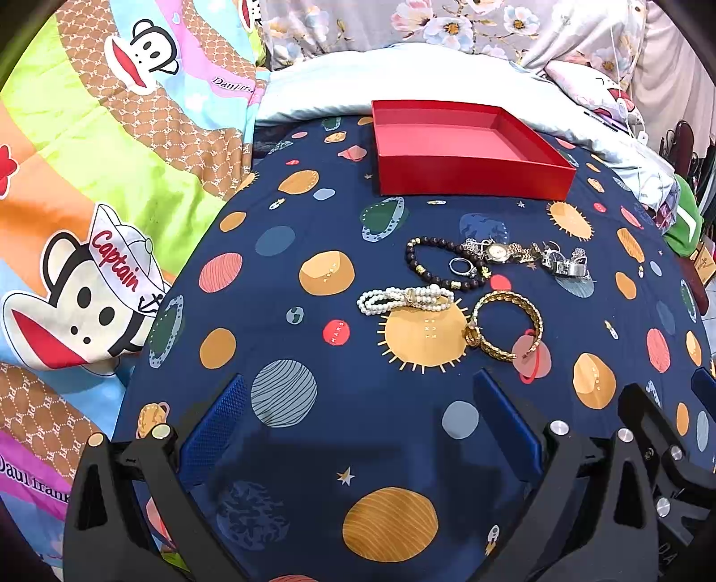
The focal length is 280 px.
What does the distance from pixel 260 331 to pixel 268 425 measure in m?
0.07

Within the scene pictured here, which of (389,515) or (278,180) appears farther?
(278,180)

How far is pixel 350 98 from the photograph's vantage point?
1.438 ft

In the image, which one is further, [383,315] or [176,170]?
[176,170]

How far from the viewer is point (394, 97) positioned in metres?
0.43

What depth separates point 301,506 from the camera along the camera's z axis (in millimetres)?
125

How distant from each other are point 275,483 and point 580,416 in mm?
212

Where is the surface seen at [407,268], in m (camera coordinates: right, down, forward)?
(0.041, -0.019, 0.226)

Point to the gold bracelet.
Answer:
(508,325)

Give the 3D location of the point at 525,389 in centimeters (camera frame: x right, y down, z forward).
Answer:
(11.5, 6.8, 15.5)

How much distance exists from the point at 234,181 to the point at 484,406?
435 millimetres

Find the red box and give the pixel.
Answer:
[470, 150]

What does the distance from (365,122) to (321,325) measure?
40.6 centimetres

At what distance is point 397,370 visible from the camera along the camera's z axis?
0.18m

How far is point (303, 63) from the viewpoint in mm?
759

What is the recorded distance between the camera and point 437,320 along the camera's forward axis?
195 mm

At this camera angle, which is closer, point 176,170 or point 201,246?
point 201,246

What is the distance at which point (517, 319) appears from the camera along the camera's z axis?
0.19 meters

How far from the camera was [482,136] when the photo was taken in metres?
0.38
